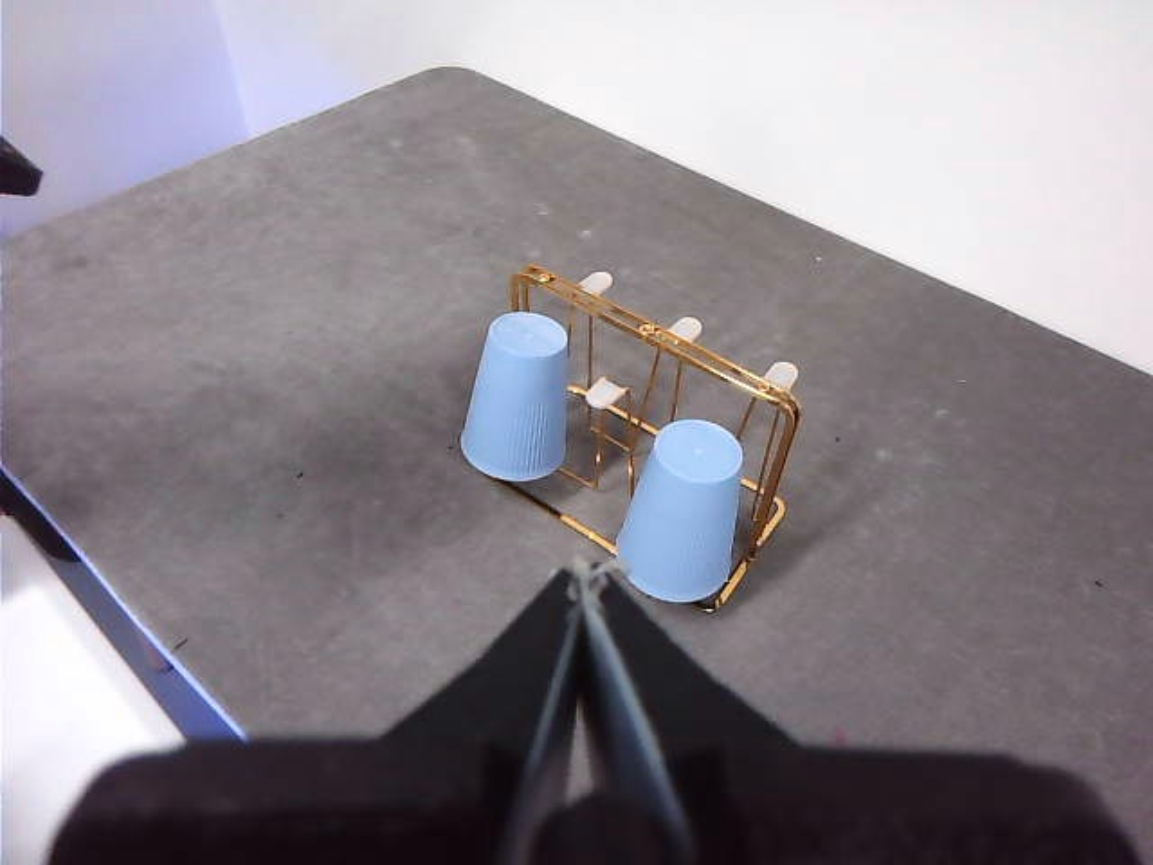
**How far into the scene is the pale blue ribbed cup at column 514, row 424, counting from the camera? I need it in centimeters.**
55.1 cm.

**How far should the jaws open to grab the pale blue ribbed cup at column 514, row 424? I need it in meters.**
0.064 m.

